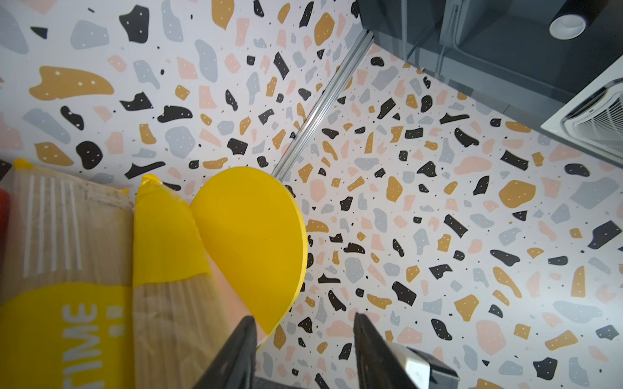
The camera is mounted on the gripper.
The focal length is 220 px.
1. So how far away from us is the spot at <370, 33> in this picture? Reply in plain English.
The spot at <370, 33> sits about 0.584 m away.
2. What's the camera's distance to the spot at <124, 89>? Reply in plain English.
I'd estimate 0.311 m.
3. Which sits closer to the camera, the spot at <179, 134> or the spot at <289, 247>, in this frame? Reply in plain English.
The closer one is the spot at <289, 247>.
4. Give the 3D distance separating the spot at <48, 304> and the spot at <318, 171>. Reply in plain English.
Looks like 0.559 m.
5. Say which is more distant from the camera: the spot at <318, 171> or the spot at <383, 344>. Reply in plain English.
The spot at <318, 171> sits farther back.
